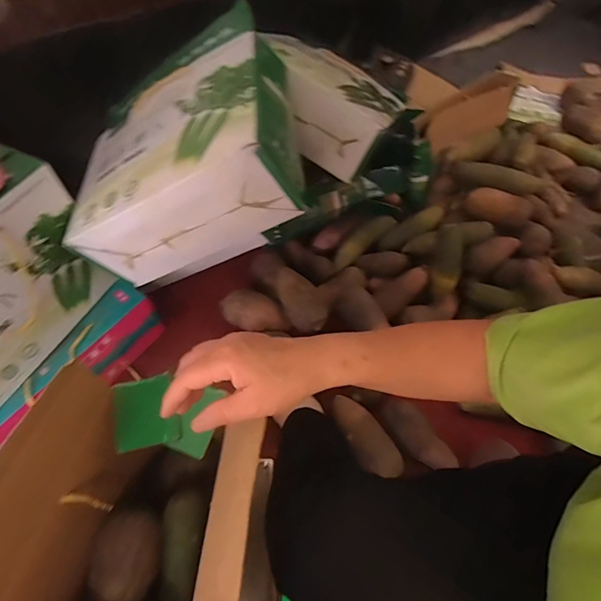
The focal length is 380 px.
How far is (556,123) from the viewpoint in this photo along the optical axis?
1.131 m

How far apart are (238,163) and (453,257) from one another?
59.6cm

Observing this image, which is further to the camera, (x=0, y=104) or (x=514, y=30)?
(x=514, y=30)

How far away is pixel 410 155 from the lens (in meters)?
0.868

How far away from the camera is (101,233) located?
1.805ft

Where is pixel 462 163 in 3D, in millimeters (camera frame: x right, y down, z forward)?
(388, -327, 906)

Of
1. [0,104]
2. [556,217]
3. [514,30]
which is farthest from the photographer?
[514,30]

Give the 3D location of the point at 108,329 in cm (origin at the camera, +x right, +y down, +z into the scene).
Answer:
(-36.2, 5.4, 71.4)

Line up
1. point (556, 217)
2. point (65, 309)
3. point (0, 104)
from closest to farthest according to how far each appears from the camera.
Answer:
1. point (65, 309)
2. point (0, 104)
3. point (556, 217)

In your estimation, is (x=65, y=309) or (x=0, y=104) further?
(x=0, y=104)

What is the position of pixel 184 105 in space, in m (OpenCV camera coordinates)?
(-0.172, -0.289, 0.563)

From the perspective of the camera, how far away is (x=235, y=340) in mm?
300

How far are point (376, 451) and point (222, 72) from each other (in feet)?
2.127

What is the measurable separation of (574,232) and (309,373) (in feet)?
3.714

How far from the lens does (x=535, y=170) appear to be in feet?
3.303

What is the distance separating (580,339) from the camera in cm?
27.2

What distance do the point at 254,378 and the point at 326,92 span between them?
0.657 metres

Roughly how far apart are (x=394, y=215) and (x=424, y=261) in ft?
0.452

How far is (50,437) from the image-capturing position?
0.349 metres

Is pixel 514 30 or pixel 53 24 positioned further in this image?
pixel 514 30

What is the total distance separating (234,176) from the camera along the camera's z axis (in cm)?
48.9

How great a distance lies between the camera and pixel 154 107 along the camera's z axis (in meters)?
0.618

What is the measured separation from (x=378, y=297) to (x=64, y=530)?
2.230 ft
